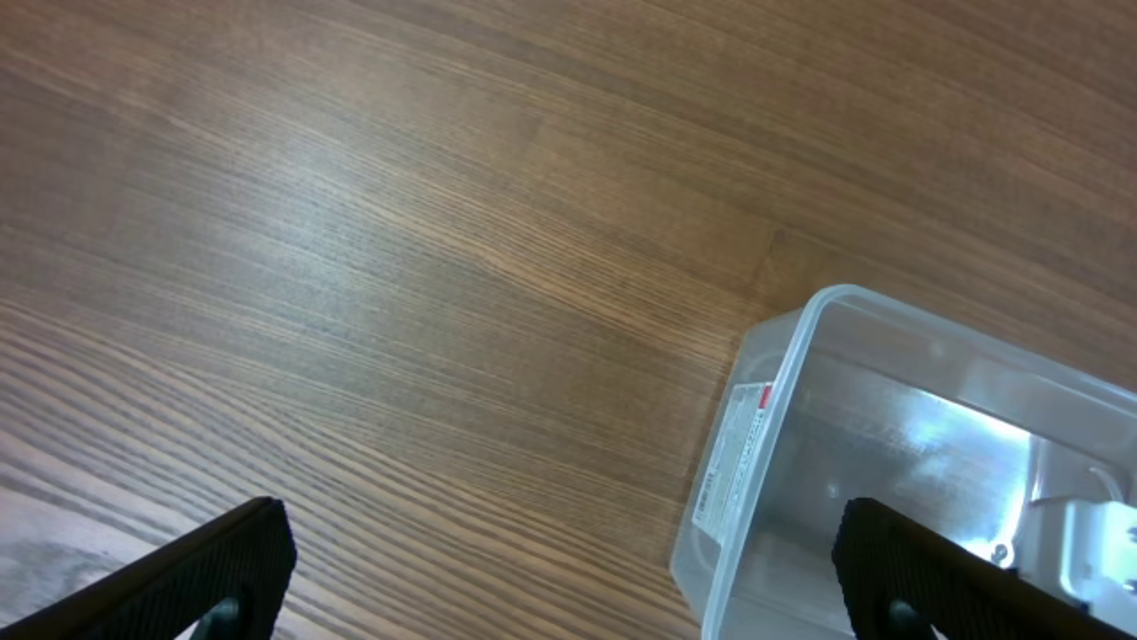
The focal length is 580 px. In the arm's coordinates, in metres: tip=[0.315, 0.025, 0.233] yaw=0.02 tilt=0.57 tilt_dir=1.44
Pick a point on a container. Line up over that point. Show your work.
Container: at (885, 408)
Going straight down, the gripper lands at: (527, 423)
Gap right in the image: about 0.226 m
Gap up in the image: about 0.008 m
Image right, in the arm's axes = (cos(yaw), sin(yaw)) = (cos(0.02), sin(0.02)) = (1.000, 0.020)
Image up, in the arm's axes = (-sin(yaw), cos(yaw)) = (-0.020, 1.000)
Move = gap right * image right + gap up * image up = 0.226 * (1.000, 0.020) + 0.008 * (-0.020, 1.000) = (0.226, 0.013) m
Goal = tip + move = (0.315, 0.025) + (0.226, 0.013) = (0.541, 0.038) m
Distance to move = sqrt(0.226^2 + 0.013^2) = 0.226 m
Lined up to begin with (within 0.02 m)? 0.226 >= 0.02, so no
